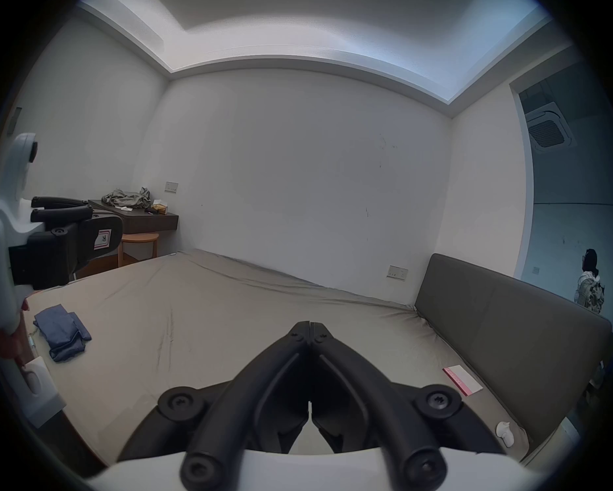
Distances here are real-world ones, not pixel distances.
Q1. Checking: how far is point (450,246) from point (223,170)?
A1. ~1.94 metres.

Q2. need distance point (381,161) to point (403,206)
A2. ~0.40 metres.

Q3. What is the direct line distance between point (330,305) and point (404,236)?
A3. ~0.83 metres.

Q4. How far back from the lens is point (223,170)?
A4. ~1.41 metres.

